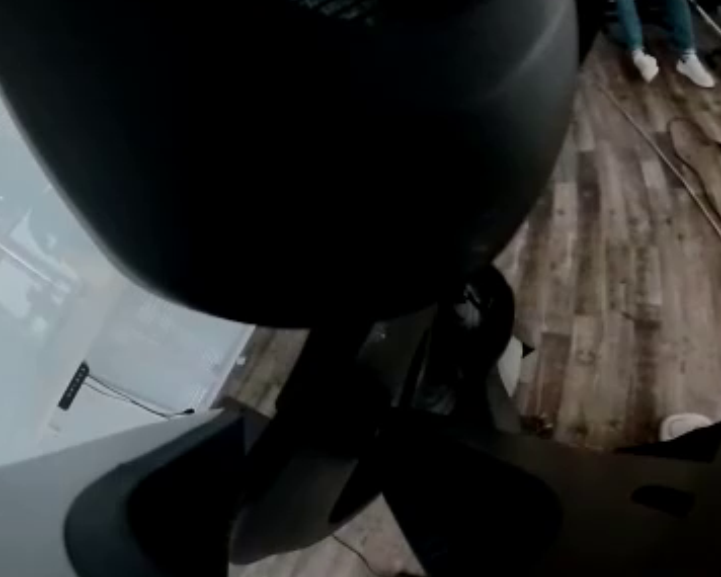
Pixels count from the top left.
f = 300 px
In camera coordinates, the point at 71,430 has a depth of 80.9cm.
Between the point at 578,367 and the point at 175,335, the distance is 167.7cm.
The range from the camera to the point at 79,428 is 83.6cm.
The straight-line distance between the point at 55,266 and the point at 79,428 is 68.1cm.
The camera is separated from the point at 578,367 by 91.4cm.
